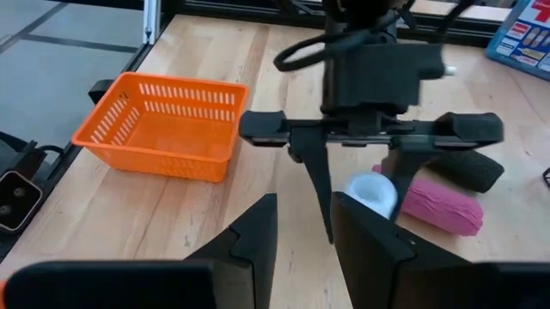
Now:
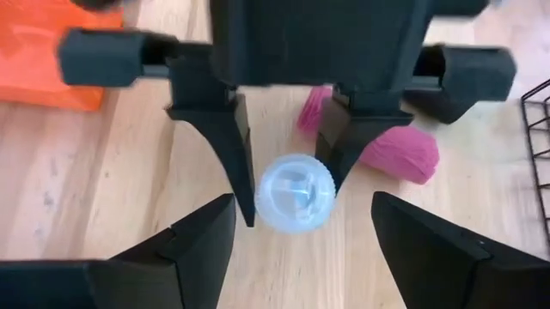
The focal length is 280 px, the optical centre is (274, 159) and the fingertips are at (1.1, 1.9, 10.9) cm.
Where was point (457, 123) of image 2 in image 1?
[491, 191]
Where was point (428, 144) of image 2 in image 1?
[471, 202]
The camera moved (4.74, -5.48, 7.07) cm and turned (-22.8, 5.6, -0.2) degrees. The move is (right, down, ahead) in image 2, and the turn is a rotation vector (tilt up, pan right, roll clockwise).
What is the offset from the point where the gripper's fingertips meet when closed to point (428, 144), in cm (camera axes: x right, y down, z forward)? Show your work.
Match in image 1: (471, 202)
Lens distortion: small
With the camera's turn undone = (471, 202) rotated by (22.8, -5.6, 0.2) degrees = (436, 90)
Parallax in y = 90 - 144 = -54 px
Pixels from centre = 90 - 159 = -69 px
Depth = (focal length * move down - pixels from centre * move ahead) / parallax = (280 * (-5.48) - (-69) * 7.07) / (-54) = (-1534.4 - (-487.83)) / (-54) = -1046.57 / (-54) = 19.4 cm
Right of the camera = (x - centre x) * depth / focal length = (428 - 274) * 19.4 / 280 = 10.7 cm
Down from the camera = (y - centre y) * depth / focal length = (144 - 159) * 19.4 / 280 = -1.0 cm
From the fingertips = (right, down, depth) - fingertips = (10.7, -1.0, 19.4) - (1.1, 1.9, 10.9) = (9.6, -2.9, 8.5) cm
If I closed now, would that point be between the fingertips? no
